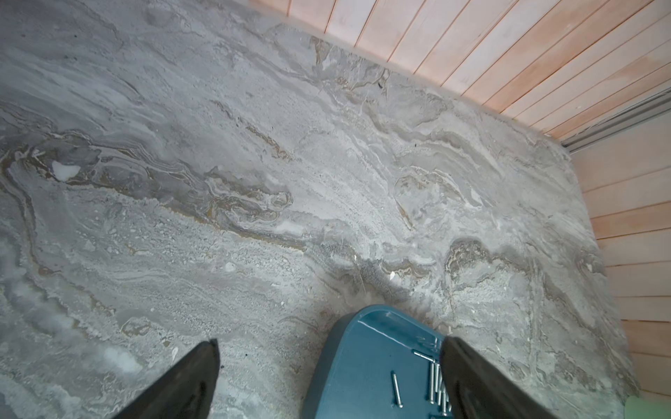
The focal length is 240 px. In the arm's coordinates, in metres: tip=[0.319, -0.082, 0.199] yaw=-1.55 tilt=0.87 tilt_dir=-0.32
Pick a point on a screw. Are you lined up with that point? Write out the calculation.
Screw: pixel (395, 380)
Spot straight below the gripper: (266, 319)
Gap right in the picture ≈ 0.162 m
Gap up in the picture ≈ -0.070 m
Picture right, in the arm's axes = (cos(yaw), sin(yaw)) = (cos(-1.55), sin(-1.55)) = (0.021, -1.000)
Picture up, in the arm's axes = (-sin(yaw), cos(yaw)) = (1.000, 0.021)
Move = gap right × picture right + gap up × picture up = 0.162 × (0.021, -1.000) + (-0.070) × (1.000, 0.021) = (-0.067, -0.163) m
Goal = tip + move = (0.319, -0.082) + (-0.067, -0.163) = (0.252, -0.245) m
Distance to move = √((-0.067)² + (-0.163)²) = 0.176 m
Lined up (within 0.02 m)? 0.176 ≥ 0.02, so no
